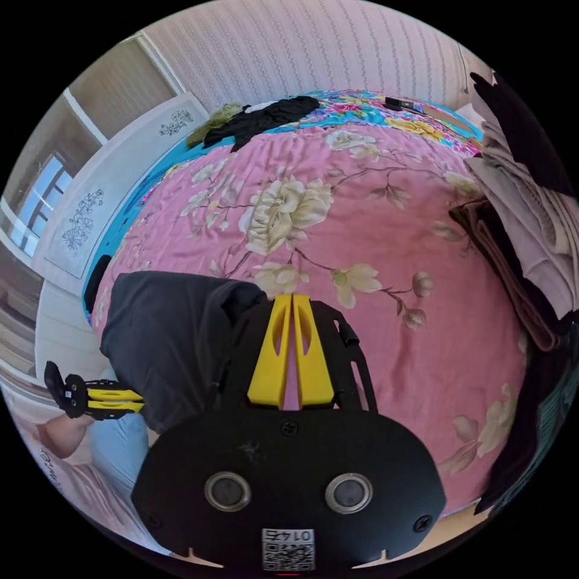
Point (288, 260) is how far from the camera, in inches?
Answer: 8.4 in
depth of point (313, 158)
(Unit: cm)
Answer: 27.8 cm
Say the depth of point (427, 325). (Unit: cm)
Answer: 13.8 cm
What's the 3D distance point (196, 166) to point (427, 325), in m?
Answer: 0.755 m
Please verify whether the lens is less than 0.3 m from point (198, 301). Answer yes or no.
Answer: Yes
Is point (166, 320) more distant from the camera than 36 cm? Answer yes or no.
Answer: No
